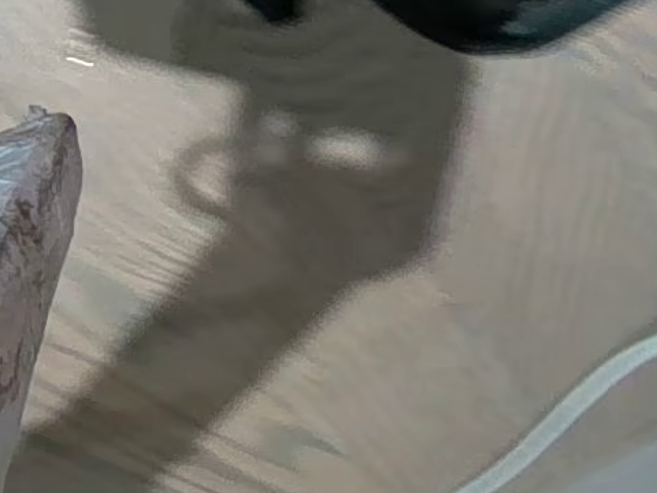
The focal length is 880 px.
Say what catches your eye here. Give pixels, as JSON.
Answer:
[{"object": "white cable", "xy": [497, 477]}]

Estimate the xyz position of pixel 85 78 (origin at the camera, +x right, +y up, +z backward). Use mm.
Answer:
(-112, 78, -408)

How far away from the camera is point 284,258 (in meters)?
0.516

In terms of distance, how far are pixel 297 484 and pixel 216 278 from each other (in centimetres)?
23.1

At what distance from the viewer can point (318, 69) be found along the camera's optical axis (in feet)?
1.421

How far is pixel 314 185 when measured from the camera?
0.482 m

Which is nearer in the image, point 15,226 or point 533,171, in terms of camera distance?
point 15,226

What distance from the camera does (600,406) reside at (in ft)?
2.267

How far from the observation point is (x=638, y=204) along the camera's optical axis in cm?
54.7

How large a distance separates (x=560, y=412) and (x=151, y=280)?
352 millimetres

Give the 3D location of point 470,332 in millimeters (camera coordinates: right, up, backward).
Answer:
(95, -57, -597)

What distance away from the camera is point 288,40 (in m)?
0.419

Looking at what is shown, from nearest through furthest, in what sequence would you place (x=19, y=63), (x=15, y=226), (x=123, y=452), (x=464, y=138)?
(x=15, y=226) → (x=19, y=63) → (x=464, y=138) → (x=123, y=452)

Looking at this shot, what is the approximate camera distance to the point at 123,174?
44.9 cm

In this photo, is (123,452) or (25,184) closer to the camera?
(25,184)

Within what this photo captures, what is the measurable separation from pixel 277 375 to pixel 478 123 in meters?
0.218

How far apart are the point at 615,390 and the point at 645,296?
10.3cm

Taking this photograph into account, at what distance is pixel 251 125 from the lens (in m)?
0.447
